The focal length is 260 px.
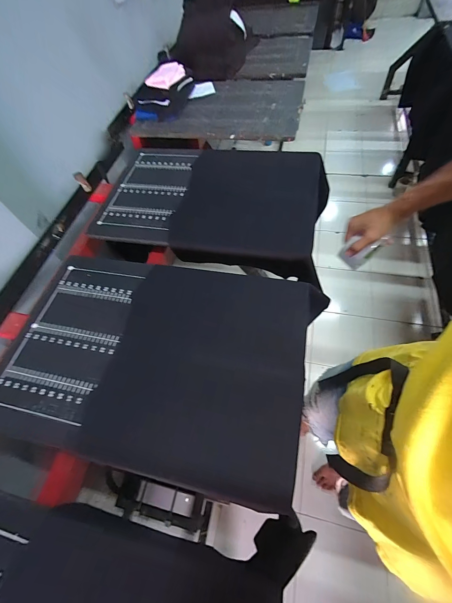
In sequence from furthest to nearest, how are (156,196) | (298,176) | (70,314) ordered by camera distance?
(298,176)
(156,196)
(70,314)

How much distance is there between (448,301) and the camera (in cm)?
82.2

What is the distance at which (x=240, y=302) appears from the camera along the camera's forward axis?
58.3 cm

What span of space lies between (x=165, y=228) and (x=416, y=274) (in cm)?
139.5

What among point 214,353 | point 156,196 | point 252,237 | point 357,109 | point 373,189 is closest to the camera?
point 214,353

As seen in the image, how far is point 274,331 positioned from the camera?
1.852 ft

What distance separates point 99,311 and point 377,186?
183.8cm

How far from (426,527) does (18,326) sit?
2.525 ft

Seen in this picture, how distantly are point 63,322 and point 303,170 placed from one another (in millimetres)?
793

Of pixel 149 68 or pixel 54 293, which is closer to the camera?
pixel 54 293

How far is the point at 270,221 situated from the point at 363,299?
2.514ft

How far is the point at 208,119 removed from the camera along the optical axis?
2.999 ft

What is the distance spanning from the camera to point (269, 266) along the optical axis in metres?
0.656

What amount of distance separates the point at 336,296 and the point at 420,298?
16.42 inches

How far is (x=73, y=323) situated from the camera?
56.4cm

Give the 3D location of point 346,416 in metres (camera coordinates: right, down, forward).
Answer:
(0.209, 0.199, 0.456)

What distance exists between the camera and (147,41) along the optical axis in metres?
1.050

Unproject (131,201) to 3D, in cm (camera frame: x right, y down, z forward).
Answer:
(-27.4, -29.0, 76.3)

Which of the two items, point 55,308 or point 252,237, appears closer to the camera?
point 55,308

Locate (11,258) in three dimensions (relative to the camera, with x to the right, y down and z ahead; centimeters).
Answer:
(-51.5, -10.4, 63.1)

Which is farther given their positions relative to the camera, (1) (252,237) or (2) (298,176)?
(1) (252,237)

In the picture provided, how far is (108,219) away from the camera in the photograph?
72.5cm

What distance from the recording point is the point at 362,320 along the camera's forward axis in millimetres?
1346
